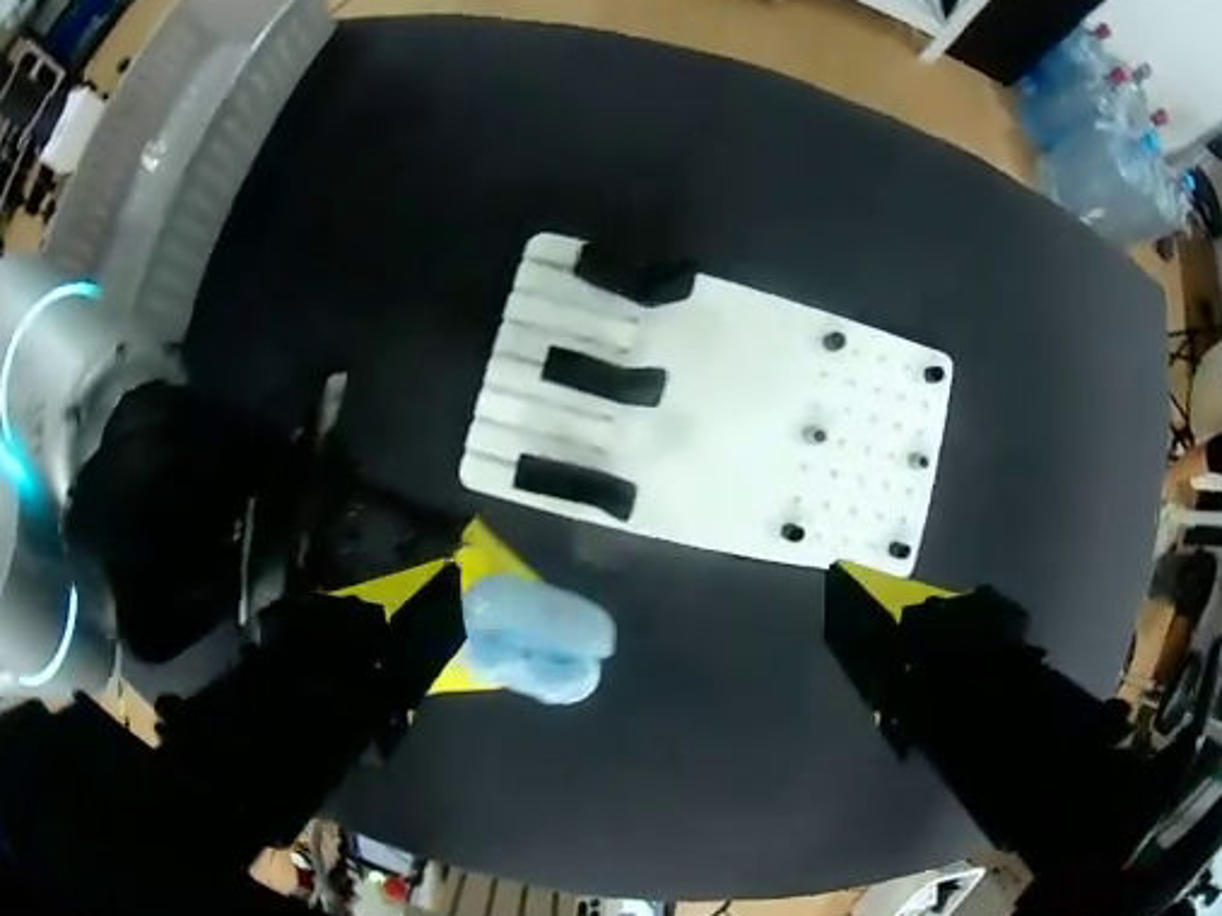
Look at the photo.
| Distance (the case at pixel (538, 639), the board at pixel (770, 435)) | 19.7 cm |
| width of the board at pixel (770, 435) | 16.0 cm |
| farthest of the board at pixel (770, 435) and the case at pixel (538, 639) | the board |
